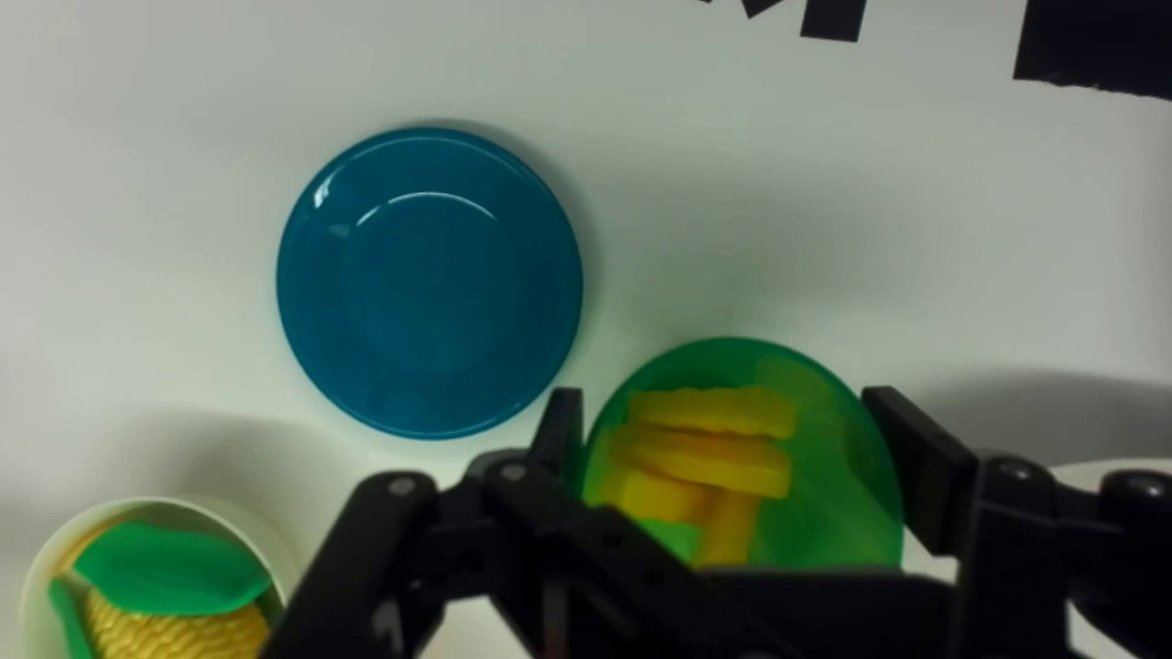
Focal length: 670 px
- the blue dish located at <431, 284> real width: 9.8 cm
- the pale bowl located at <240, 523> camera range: 20.7 cm
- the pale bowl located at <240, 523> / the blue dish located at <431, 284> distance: 9.4 cm
